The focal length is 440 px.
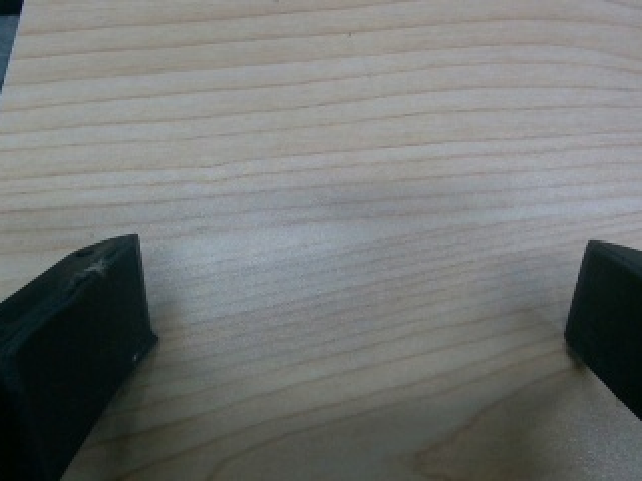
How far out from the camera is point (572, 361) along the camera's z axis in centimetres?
11.3

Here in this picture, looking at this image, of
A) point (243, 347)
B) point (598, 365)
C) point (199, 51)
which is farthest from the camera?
point (199, 51)

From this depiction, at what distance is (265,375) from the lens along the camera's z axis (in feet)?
0.362

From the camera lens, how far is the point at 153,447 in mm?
103

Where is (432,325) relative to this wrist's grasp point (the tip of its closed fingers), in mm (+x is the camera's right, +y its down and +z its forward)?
(21, 15, 2)

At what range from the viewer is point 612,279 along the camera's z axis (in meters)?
0.081

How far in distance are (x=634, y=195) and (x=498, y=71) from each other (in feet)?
0.191

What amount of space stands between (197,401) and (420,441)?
0.182 feet

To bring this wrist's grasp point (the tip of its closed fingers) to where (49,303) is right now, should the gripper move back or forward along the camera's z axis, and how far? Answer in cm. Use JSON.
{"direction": "back", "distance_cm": 4.9}

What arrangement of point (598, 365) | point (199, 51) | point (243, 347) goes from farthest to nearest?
point (199, 51)
point (243, 347)
point (598, 365)

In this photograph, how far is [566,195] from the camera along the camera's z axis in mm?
131

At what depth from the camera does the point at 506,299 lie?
11.9cm

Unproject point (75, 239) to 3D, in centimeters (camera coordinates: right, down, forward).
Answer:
(-6.9, 0.0, 12.2)

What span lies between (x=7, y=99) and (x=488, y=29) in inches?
6.52

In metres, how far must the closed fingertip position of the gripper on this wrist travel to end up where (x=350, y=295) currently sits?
0.009

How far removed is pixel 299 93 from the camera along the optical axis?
0.142 meters

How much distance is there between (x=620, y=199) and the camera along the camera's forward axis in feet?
0.428

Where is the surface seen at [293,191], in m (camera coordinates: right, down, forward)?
(-0.008, -0.015, 0.130)

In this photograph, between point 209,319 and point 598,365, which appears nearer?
point 598,365

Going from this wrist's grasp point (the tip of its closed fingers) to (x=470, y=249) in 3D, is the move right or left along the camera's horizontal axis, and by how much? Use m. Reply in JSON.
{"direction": "right", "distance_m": 0.034}

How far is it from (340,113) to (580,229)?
0.080 metres

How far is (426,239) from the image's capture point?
125 mm

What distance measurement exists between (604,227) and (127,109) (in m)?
0.151

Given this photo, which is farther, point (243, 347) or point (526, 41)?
point (526, 41)

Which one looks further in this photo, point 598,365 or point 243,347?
point 243,347

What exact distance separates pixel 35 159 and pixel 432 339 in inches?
5.05

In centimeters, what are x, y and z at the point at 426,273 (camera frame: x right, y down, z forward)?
(2.9, 0.9, 12.1)
